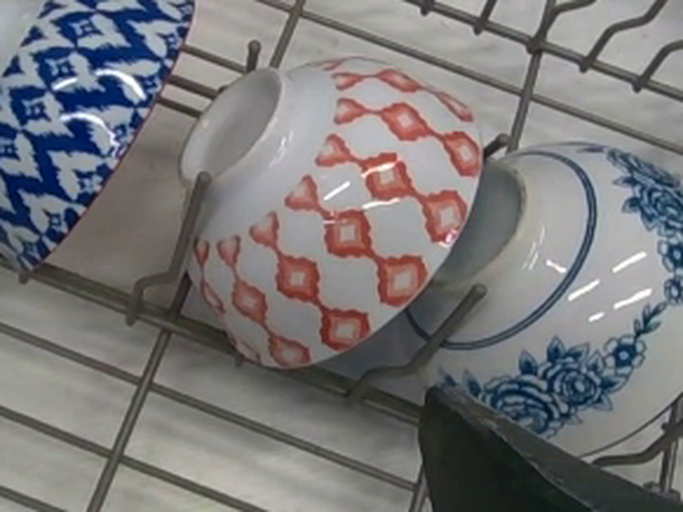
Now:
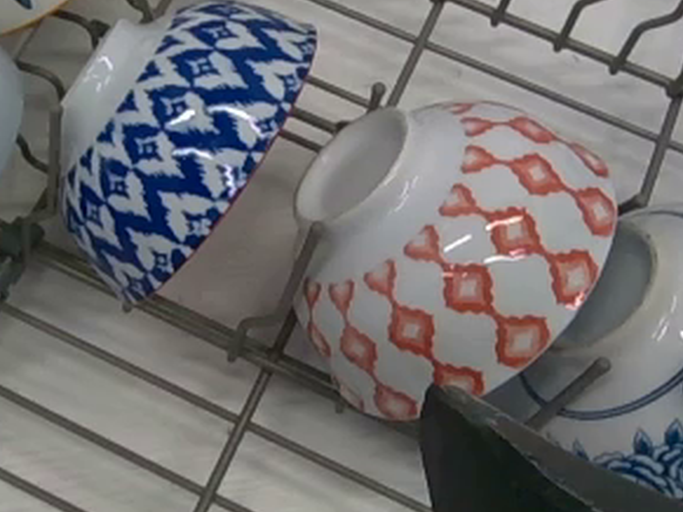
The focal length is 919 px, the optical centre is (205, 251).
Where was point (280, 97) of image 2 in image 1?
[162, 55]
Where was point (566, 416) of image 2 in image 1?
[454, 348]
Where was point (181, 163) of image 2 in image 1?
[69, 123]
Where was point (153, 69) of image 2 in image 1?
[37, 32]
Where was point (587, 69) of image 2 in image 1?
[454, 33]
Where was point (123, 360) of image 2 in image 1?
[23, 333]
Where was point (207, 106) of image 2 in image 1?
[92, 66]
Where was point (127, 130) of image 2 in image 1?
[14, 93]
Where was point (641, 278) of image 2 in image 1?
[513, 211]
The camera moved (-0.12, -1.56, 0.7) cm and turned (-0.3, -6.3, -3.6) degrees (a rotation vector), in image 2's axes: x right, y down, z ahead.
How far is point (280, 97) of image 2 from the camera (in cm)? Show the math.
In image 1: (162, 55)
Lens distortion: small
Corrected for the turn = (162, 55) rotated by (0.3, 6.3, 3.6) degrees = (276, 50)
Parallax in y = 50 − 97 = -47 px
Pixels from centre = 50 − 251 = -201 px
Depth = (focal length × move down − pixels from centre × move ahead) / parallax = (919 × (-1.56) − (-201) × 0.7) / (-47) = (-1433.64 − (-140.7)) / (-47) = -1292.94 / (-47) = 27.5 cm
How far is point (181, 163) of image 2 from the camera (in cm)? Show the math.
In image 1: (69, 123)
Lens distortion: small
Corrected for the turn = (69, 123) rotated by (0.3, 6.3, 3.6) degrees = (179, 114)
Parallax in y = 114 − 163 = -49 px
Pixels from centre = 114 − 251 = -137 px
Depth = (focal length × move down − pixels from centre × move ahead) / parallax = (919 × (-1.56) − (-137) × 0.7) / (-49) = (-1433.64 − (-95.9)) / (-49) = -1337.74 / (-49) = 27.3 cm
